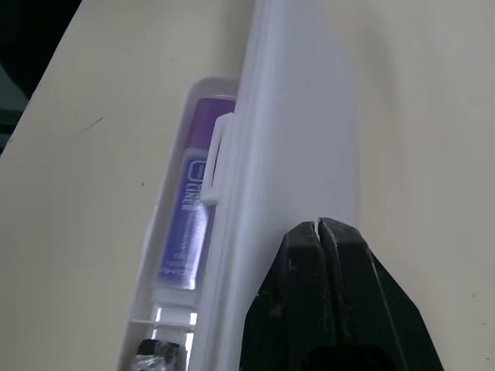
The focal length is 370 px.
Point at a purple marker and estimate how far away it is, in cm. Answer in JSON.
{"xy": [185, 253], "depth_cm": 16.9}
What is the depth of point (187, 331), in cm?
17.0
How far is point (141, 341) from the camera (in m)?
0.168
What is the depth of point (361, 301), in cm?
6.3
